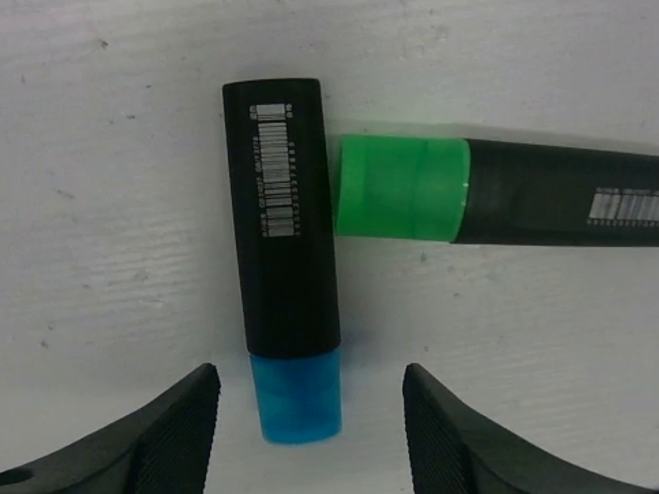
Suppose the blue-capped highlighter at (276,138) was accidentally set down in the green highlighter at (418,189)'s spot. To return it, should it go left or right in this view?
left
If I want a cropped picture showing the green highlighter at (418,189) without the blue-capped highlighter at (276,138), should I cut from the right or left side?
left
